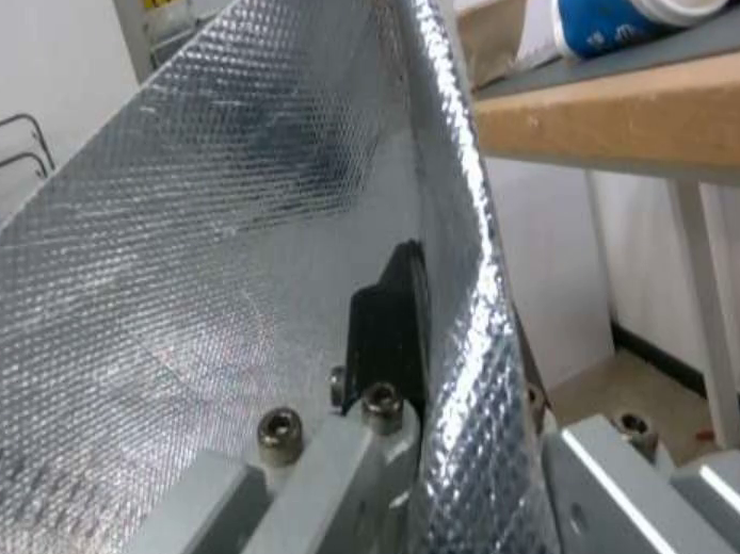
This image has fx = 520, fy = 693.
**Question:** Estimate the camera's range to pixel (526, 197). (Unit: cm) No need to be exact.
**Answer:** 141 cm or so.

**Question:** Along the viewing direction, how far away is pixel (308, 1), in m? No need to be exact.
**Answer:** Maybe 0.15 m.

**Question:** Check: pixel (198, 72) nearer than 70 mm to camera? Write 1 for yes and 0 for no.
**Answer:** 0

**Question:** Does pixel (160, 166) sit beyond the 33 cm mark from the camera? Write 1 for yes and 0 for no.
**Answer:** 0

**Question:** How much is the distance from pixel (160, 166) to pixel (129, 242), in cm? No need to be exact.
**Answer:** Somewhere around 2 cm.

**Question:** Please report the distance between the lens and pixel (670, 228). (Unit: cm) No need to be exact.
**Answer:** Maybe 118 cm.

